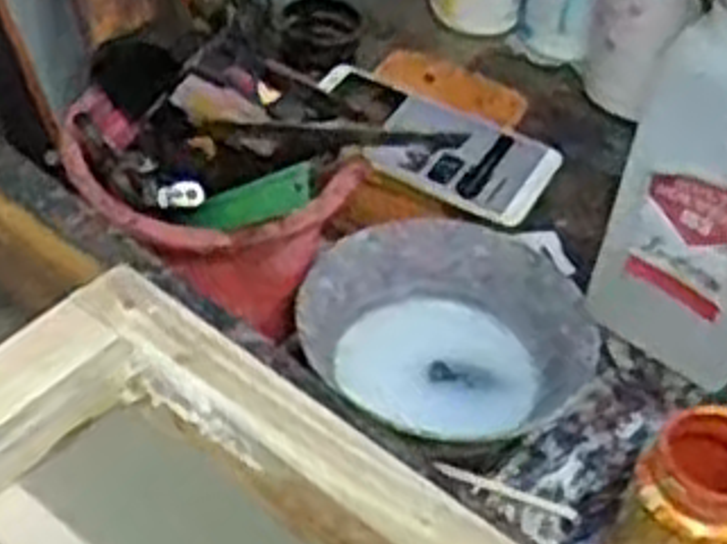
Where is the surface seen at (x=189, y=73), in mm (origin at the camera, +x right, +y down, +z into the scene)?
(-87, -99, 715)

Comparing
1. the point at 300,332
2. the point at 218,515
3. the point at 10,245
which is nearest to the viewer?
the point at 218,515

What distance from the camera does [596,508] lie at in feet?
2.506

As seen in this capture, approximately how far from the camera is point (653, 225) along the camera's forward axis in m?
0.789

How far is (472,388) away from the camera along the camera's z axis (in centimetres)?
78.4

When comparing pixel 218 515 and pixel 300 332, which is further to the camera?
pixel 300 332

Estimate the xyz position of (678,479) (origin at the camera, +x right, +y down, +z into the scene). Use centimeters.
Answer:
(14.3, 9.4, 66.3)

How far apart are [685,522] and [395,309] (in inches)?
8.59

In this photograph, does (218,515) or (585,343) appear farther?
(585,343)

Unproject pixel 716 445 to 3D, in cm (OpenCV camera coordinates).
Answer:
(16.8, 8.2, 69.4)

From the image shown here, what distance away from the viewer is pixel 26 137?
818 mm

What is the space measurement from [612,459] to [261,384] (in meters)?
0.293

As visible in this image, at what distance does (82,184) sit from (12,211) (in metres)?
0.062

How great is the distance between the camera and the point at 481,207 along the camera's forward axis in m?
0.832

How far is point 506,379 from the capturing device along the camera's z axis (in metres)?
0.789

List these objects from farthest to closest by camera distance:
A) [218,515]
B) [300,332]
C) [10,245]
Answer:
[300,332], [10,245], [218,515]

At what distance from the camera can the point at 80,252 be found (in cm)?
64.2

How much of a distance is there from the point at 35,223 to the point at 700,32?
337mm

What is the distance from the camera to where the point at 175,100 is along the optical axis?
28.60 inches

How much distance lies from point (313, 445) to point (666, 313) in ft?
1.111

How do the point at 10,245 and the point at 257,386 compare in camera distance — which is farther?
the point at 10,245

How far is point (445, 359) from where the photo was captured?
800 mm

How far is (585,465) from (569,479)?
1.4 cm
